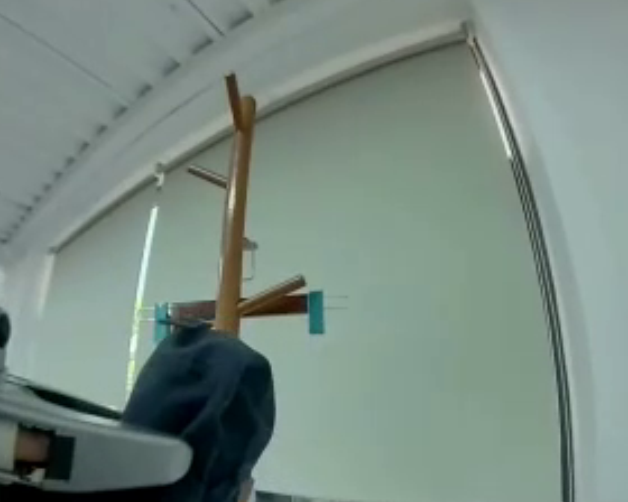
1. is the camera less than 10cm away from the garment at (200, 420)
no
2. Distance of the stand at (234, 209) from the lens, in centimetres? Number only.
52.0
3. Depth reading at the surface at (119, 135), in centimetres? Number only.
204.3
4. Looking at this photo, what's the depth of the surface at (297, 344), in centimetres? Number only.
106.9
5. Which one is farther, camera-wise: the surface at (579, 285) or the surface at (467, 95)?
surface at (467, 95)
